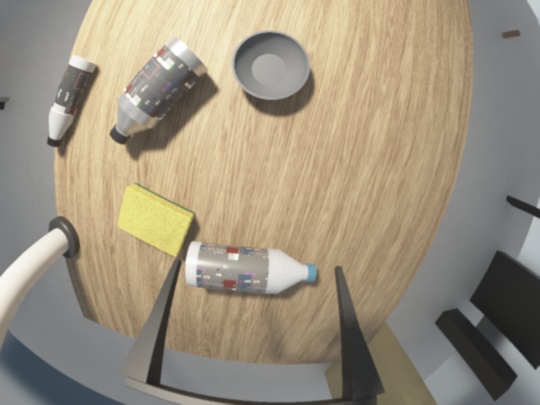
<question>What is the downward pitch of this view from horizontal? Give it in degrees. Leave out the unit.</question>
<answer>71</answer>
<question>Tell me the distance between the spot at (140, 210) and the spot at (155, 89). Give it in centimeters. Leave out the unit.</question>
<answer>17.1</answer>
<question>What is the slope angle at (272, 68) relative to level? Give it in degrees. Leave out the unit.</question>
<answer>0</answer>
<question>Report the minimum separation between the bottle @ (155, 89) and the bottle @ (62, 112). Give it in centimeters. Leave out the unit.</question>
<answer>10.1</answer>
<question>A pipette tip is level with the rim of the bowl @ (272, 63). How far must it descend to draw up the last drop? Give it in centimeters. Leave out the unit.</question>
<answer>2.8</answer>
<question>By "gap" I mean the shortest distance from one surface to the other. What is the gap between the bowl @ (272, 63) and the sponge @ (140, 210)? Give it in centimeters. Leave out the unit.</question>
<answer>18.6</answer>
